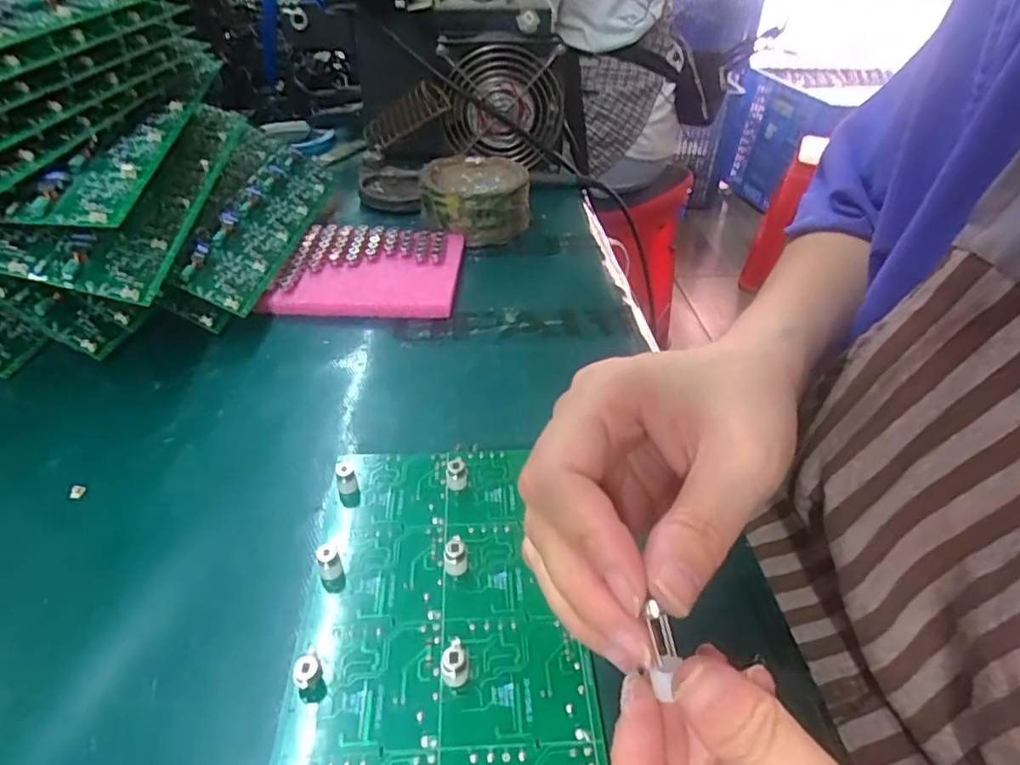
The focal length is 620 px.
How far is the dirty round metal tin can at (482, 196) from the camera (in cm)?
52.1
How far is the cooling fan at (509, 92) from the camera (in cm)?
58.3
